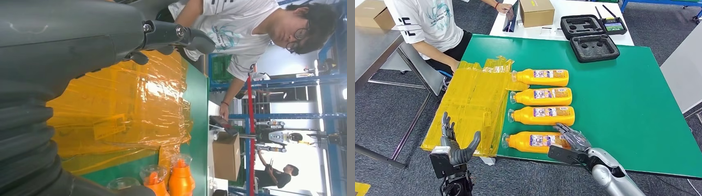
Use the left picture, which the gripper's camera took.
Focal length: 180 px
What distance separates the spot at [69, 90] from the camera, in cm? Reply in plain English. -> The distance between the lens and the spot at [69, 90] is 25.5 centimeters.
